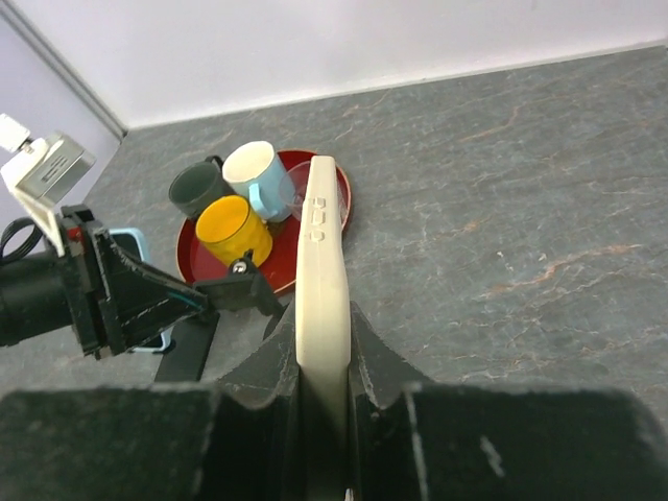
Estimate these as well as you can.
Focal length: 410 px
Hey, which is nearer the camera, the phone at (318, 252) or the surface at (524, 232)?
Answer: The phone at (318, 252).
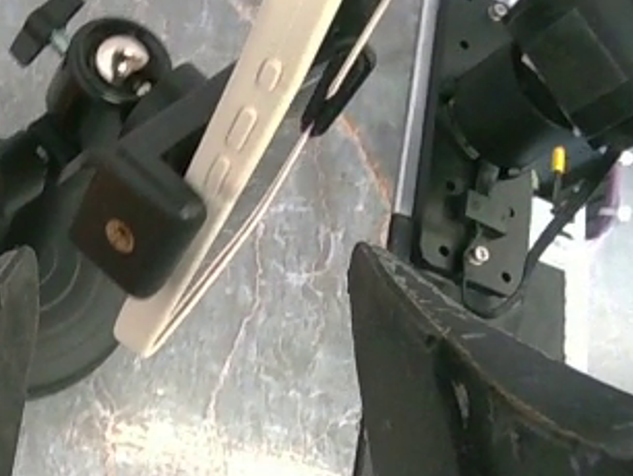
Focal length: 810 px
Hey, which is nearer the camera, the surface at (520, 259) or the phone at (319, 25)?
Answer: The phone at (319, 25).
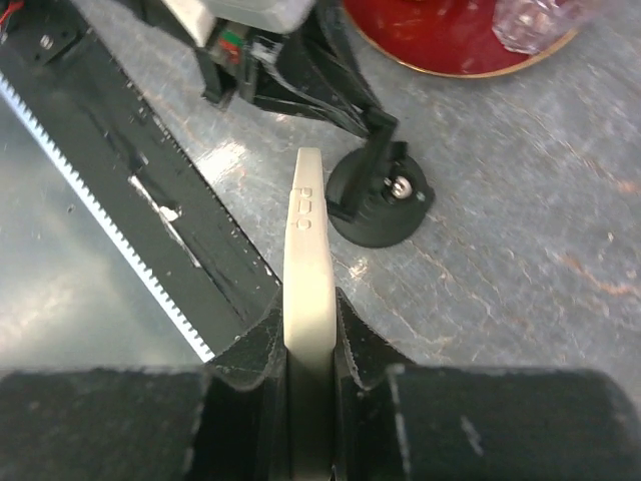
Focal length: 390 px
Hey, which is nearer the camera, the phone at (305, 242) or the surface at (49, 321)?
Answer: The phone at (305, 242).
